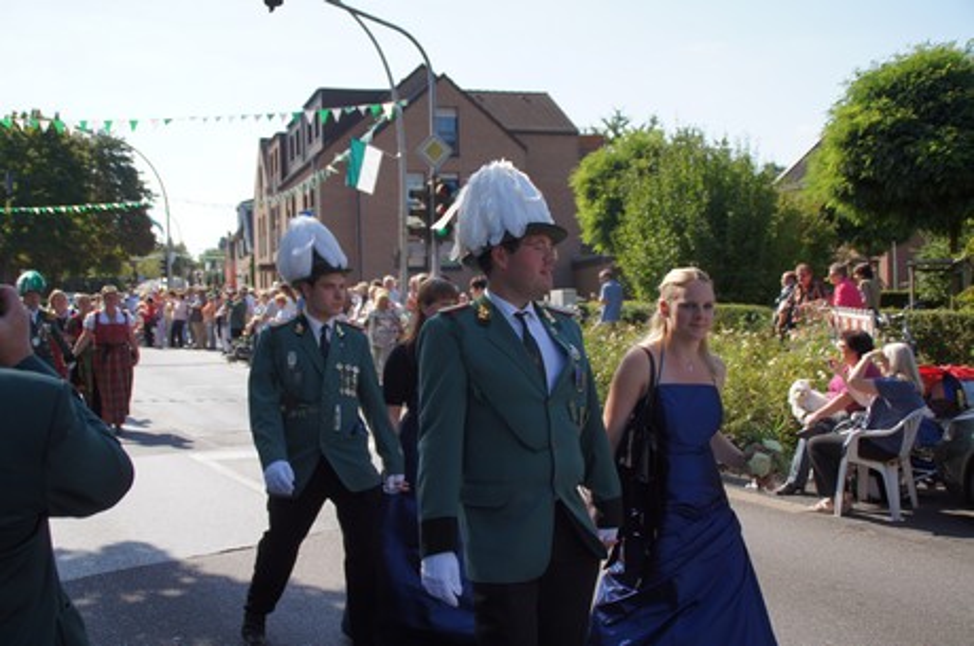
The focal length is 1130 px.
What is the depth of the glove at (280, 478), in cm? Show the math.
Edge pixels: (279, 460), (279, 496)
True size ≈ 16.3 cm
Apparent size = 496 - 460 = 36 px
Distance = focal length · true size / apparent size = 1130 · 16.3 / 36 = 511.6 cm
